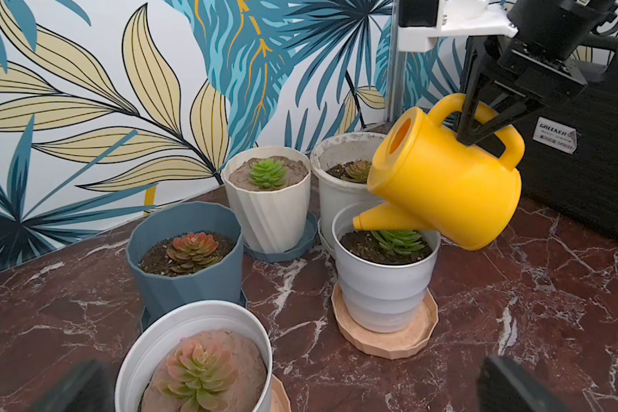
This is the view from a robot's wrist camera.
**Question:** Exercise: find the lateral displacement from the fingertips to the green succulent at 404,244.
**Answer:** Right: 135 mm

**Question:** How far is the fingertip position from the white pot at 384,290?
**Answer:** About 372 mm

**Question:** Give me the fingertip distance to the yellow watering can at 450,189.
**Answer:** About 306 mm

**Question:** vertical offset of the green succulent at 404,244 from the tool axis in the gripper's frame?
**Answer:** Down: 221 mm

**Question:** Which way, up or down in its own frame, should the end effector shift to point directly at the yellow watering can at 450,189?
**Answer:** Down

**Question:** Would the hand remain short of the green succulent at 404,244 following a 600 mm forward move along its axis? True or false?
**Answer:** False

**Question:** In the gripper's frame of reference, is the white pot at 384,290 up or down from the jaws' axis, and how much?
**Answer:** Down: 241 mm

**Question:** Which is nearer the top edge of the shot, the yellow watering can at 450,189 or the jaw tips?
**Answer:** The yellow watering can at 450,189

